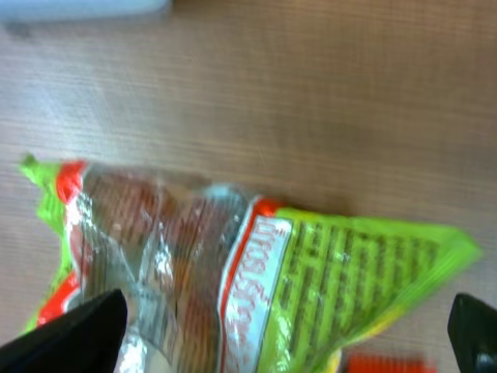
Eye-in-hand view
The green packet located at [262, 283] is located 4 cm from the end effector's fingertips.
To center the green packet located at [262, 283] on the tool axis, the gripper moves 1 cm left and 2 cm down.
